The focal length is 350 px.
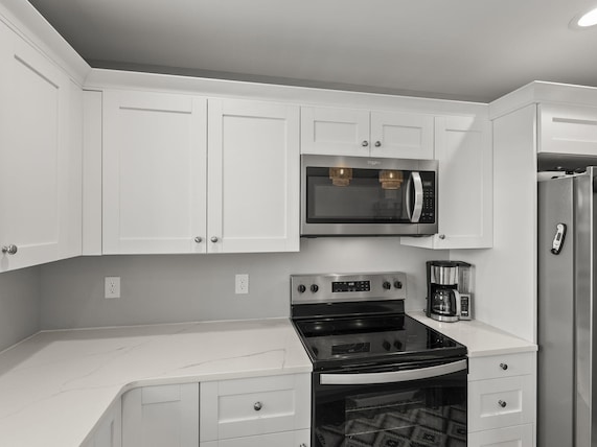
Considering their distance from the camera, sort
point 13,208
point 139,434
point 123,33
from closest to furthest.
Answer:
1. point 13,208
2. point 139,434
3. point 123,33

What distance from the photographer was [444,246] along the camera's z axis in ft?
6.55

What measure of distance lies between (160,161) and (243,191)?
409 mm

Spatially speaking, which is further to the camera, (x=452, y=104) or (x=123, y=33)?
(x=452, y=104)

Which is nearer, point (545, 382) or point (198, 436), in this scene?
point (198, 436)

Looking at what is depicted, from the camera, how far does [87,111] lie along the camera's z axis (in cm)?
162

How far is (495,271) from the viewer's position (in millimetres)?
2010

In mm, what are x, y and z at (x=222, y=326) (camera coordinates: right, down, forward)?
(-430, 581, 1999)

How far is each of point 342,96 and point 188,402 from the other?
1.59 meters

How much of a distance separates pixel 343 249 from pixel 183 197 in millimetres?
1032

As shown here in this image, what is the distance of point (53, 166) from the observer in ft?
4.52

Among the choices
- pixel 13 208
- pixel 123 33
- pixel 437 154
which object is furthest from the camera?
pixel 437 154

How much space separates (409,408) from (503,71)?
6.25ft

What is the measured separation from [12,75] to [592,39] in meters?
2.40

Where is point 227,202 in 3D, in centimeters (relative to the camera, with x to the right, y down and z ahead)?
(-35, -11, 175)

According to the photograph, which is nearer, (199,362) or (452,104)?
(199,362)

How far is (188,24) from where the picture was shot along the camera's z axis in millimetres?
1565

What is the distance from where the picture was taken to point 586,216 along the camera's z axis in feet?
5.14

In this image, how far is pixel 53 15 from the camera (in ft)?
4.89

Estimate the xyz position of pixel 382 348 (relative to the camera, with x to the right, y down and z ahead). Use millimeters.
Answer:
(401, 599, 1695)

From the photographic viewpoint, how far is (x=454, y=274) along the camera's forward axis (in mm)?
2121

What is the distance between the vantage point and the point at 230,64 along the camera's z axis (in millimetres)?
1967

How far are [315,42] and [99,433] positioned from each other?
71.2 inches
